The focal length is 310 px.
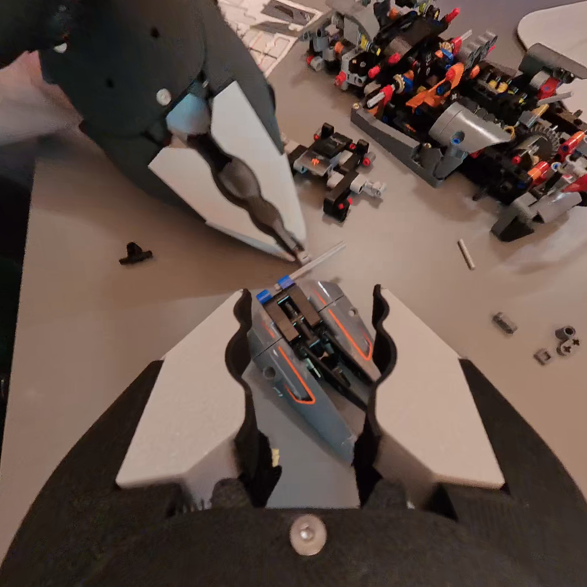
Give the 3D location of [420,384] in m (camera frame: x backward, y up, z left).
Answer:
(-0.079, -0.025, -0.034)

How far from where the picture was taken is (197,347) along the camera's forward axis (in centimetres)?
9.6

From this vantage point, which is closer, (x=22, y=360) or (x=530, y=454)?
(x=530, y=454)

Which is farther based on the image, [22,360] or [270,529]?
[22,360]

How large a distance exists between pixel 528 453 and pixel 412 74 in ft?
0.96

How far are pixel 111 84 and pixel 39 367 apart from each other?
18.6cm

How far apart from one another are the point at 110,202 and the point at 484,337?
30.7 centimetres

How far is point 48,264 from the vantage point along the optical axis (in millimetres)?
258

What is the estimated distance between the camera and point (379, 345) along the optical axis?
0.337ft

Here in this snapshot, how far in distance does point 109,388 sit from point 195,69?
19.4 centimetres

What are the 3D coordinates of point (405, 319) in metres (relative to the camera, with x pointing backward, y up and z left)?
(-0.105, -0.010, -0.040)

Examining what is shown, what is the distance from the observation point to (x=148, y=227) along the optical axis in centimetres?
26.3

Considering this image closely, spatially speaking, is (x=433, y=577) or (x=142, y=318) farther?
(x=142, y=318)

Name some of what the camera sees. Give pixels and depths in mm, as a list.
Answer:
- large car chassis (454, 110): 214 mm

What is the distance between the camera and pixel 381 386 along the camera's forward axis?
79 millimetres

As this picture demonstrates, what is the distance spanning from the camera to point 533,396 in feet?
0.58

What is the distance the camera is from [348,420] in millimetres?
186

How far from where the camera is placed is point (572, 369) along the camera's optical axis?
0.593 ft
